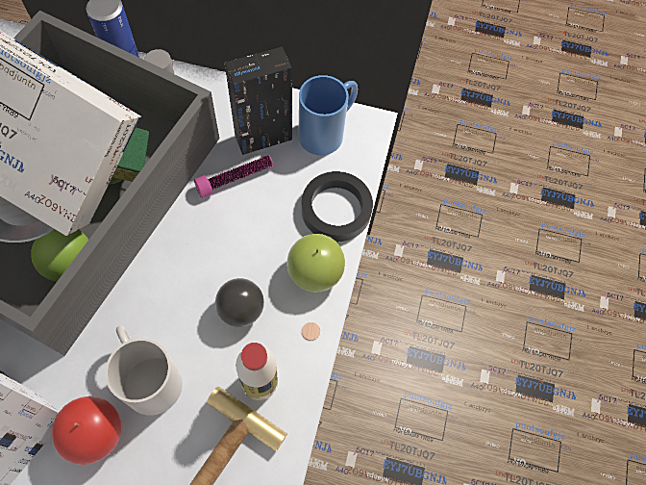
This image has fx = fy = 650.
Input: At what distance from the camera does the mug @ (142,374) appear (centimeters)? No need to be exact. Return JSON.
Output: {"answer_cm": 86}
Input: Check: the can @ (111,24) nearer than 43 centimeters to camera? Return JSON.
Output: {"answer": false}
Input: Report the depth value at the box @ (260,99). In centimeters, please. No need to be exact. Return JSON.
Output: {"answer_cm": 91}
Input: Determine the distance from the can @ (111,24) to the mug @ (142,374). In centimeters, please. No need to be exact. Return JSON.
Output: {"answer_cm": 51}
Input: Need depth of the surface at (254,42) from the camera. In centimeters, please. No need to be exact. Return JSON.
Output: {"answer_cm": 132}
